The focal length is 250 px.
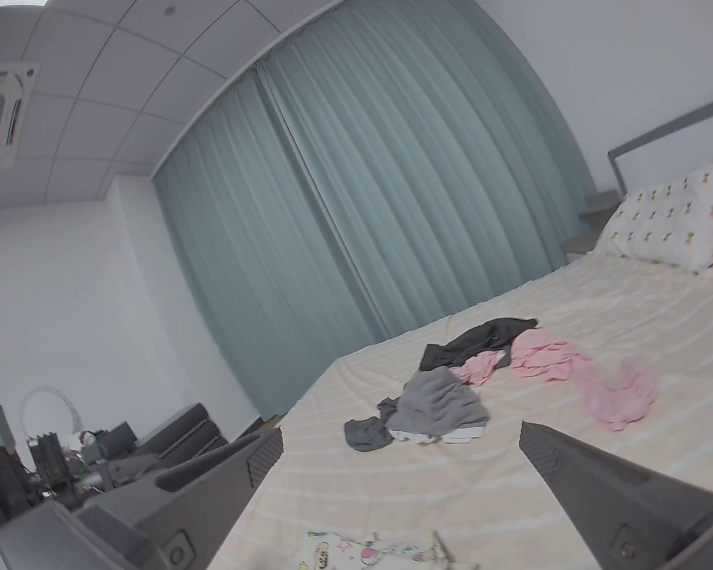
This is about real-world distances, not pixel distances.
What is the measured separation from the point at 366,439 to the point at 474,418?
274 millimetres

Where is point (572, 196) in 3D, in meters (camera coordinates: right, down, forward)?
(1.371, -0.610, 1.230)

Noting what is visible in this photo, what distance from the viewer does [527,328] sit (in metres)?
0.60

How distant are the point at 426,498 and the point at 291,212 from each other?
1.86 meters

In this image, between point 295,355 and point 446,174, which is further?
point 295,355

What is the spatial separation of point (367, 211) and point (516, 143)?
3.493ft

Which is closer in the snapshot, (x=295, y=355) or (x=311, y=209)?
(x=311, y=209)

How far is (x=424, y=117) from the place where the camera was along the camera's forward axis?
4.694ft

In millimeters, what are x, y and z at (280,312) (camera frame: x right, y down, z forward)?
(-626, 221, 2054)

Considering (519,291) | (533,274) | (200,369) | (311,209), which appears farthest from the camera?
(200,369)

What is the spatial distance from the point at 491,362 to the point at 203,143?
275.1 centimetres

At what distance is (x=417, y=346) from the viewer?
113.7 cm

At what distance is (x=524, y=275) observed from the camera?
1.39 m

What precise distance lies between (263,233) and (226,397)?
1.56 m

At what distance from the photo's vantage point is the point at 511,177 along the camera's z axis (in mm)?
1324

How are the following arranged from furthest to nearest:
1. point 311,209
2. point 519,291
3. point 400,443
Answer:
point 311,209, point 519,291, point 400,443

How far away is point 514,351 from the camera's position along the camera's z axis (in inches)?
22.01

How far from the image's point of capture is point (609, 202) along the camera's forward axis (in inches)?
37.70

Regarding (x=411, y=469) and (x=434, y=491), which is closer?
(x=434, y=491)

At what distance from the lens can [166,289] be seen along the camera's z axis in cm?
210.5

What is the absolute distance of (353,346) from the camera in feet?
6.16

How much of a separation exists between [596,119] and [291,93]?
200.2 centimetres

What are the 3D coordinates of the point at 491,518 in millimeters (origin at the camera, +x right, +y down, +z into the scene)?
(181, 333, 237)
